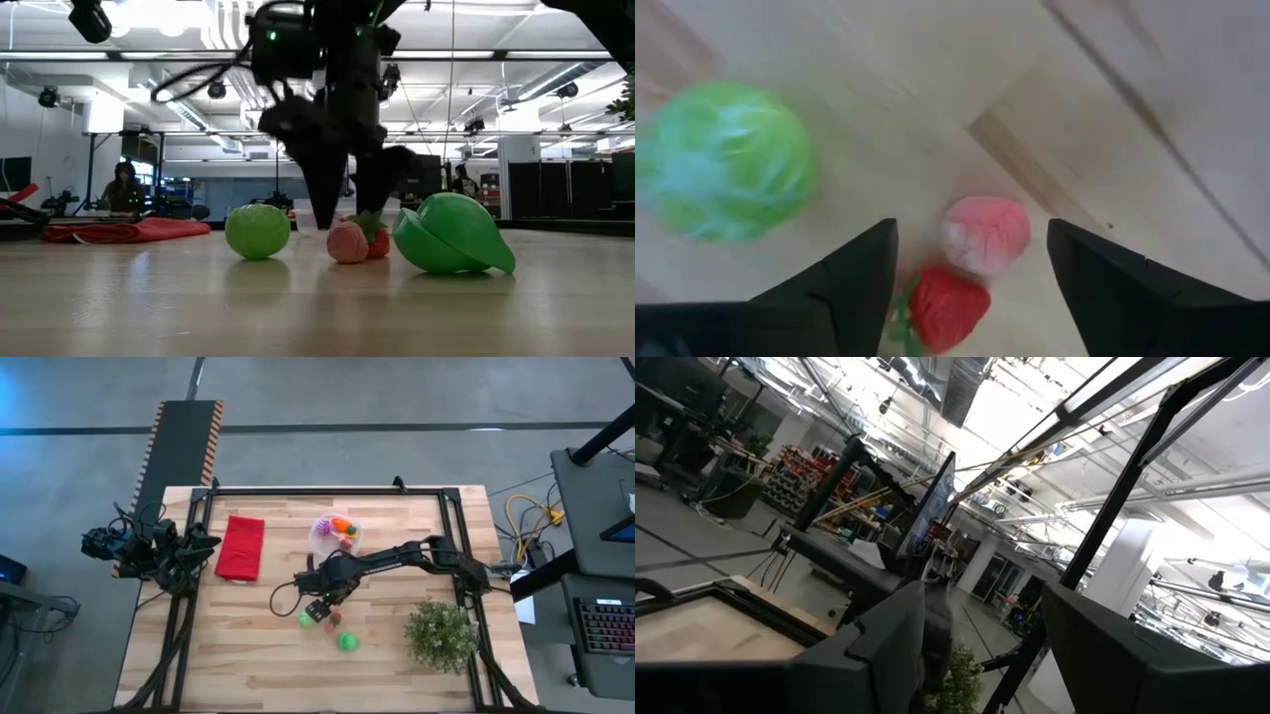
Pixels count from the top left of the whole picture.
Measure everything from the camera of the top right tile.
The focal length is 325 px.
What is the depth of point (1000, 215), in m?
0.110
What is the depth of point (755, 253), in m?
0.152
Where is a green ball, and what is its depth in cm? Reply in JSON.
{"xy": [724, 173], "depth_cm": 8.8}
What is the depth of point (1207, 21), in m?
0.091
